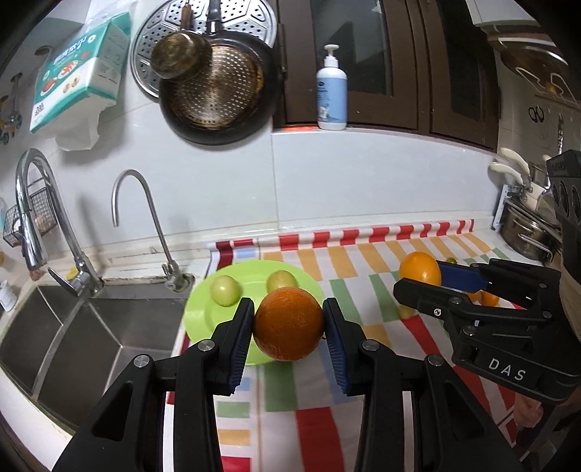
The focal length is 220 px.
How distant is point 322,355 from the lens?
0.884 feet

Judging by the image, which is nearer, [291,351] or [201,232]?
[291,351]

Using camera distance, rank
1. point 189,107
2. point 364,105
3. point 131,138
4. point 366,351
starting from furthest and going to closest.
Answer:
point 364,105
point 131,138
point 189,107
point 366,351

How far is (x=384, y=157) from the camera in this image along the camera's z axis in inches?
16.52

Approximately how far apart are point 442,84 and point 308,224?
54.6cm

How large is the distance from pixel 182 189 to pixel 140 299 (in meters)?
0.253

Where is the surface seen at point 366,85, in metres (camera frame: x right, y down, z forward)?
(0.182, -0.375, 0.395)

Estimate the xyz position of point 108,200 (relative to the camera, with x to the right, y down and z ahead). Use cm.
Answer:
(-43.3, -11.2, 40.0)

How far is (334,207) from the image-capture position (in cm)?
47.3

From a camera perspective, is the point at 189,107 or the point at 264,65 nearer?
the point at 264,65

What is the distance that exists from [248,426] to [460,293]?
243 mm

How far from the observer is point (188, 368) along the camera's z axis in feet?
0.201

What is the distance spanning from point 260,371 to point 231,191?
336 mm

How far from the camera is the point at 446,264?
139mm

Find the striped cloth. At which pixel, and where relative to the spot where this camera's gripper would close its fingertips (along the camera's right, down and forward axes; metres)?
(363, 253), offset (0.164, -0.019, 0.334)

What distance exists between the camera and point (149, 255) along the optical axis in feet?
1.550

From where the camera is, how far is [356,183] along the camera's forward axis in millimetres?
448

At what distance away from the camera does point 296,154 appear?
406 mm
